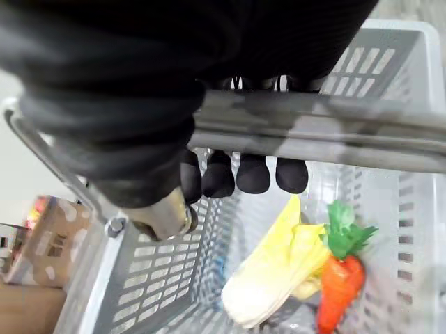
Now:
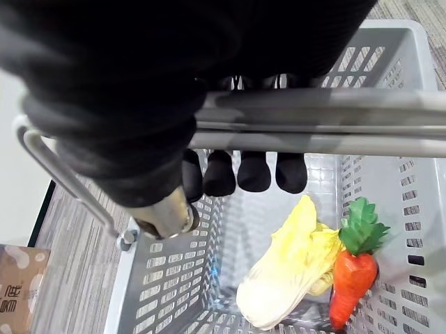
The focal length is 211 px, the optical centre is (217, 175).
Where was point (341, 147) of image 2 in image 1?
moved
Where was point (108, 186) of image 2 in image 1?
on the gripper
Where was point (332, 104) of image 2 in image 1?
moved
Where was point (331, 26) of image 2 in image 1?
on the gripper
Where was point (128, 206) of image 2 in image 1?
on the gripper
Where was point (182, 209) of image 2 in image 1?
on the gripper
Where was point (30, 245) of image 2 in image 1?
[78, 202]
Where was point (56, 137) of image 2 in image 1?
on the gripper
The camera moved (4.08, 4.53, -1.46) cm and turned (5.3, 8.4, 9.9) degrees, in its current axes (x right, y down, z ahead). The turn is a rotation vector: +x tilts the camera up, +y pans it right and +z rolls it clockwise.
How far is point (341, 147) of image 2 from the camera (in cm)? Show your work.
Same point in image 1: it moved, so can't triangulate
Depth by eye ~ 8.9 cm
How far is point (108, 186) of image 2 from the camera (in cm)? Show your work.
Same point in image 1: it moves with the camera, so can't triangulate
Depth by eye ~ 6.2 cm
